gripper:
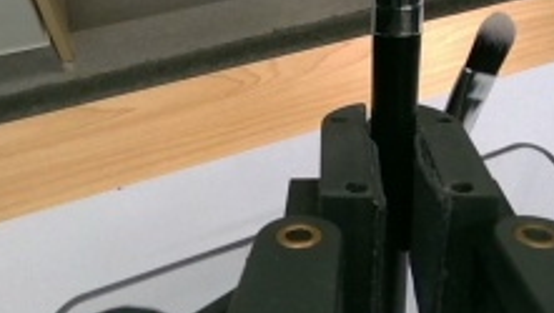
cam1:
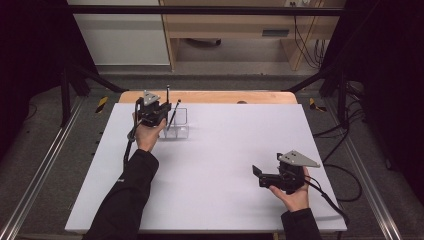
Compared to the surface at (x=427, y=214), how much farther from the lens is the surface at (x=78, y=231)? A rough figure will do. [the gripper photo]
18 centimetres
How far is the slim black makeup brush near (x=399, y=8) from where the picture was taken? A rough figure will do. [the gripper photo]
9 centimetres
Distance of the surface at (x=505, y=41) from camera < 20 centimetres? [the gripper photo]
Yes
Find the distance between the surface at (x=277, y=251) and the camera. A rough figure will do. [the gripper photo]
7 centimetres
